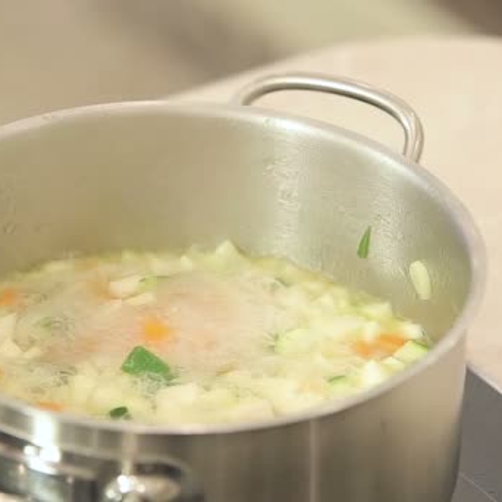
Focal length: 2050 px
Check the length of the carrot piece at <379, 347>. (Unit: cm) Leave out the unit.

2.2

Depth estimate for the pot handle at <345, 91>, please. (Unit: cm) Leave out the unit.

87.7

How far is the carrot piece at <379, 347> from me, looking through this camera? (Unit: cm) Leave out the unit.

86.3

